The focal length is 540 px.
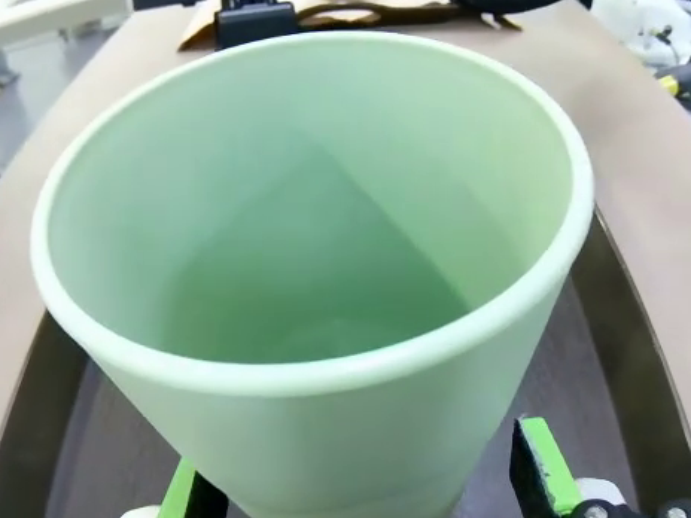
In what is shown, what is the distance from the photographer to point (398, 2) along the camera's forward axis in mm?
571

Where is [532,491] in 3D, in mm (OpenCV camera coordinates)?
(43, 54, 112)

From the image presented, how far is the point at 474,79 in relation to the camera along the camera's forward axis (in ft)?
0.318

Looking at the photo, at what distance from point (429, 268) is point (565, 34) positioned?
19.54 inches

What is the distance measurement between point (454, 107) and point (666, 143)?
0.346 metres

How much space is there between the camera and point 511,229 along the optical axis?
0.104 m

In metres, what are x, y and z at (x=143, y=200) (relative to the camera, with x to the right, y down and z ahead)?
(-0.040, -0.012, 0.101)

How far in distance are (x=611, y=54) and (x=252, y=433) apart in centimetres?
54.7

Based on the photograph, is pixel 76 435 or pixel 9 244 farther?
pixel 9 244

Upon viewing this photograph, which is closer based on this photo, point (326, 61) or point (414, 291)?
point (326, 61)

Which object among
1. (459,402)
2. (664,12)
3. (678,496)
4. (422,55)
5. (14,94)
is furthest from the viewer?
(14,94)

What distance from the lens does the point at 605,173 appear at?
336mm

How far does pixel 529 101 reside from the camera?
8.8 cm

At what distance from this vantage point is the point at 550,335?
24.4cm

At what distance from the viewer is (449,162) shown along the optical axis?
11.0 cm

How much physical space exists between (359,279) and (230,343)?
36 mm

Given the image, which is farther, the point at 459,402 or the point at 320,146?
the point at 320,146

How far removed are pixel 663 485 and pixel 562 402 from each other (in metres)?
0.060

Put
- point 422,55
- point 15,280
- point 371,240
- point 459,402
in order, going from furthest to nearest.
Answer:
1. point 15,280
2. point 371,240
3. point 422,55
4. point 459,402

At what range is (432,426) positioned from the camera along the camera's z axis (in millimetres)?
66

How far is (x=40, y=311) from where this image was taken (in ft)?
0.935

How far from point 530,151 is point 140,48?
0.589 m

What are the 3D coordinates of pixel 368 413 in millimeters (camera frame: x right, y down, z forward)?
(3, 17, 58)
